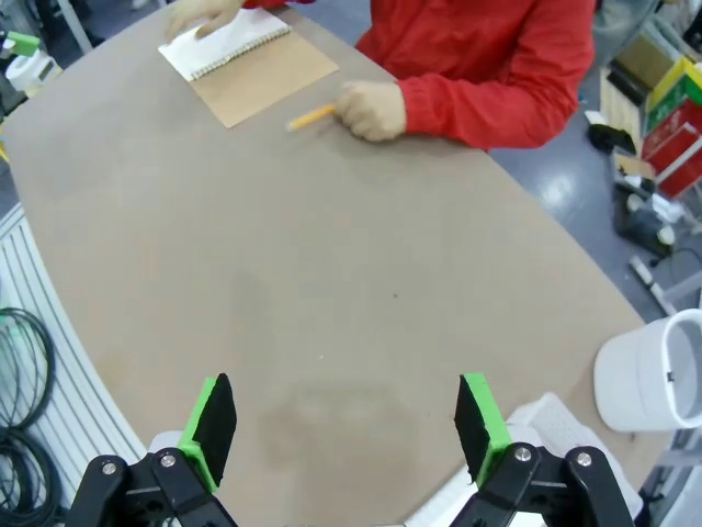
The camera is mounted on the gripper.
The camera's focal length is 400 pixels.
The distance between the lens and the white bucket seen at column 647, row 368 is 13.2in.
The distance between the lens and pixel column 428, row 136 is 21.6in.
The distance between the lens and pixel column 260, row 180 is 20.0in.
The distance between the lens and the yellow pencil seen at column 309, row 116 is 20.7in.
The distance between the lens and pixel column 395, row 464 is 15.8in.
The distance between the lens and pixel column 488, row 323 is 18.1in.
